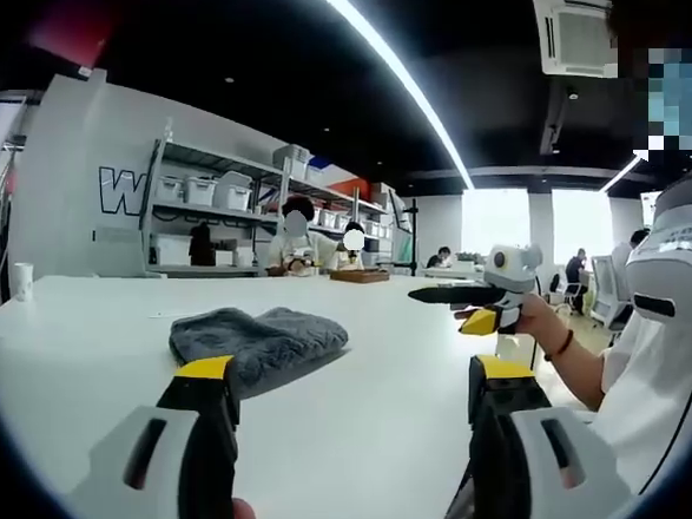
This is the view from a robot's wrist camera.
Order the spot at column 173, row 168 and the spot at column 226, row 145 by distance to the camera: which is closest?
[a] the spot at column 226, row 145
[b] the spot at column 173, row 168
[b]
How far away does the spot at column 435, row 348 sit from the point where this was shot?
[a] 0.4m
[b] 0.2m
[a]
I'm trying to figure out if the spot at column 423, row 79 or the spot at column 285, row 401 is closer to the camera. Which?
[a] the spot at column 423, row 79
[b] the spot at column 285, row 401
[b]
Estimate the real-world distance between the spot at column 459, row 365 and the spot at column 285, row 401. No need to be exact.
0.3m
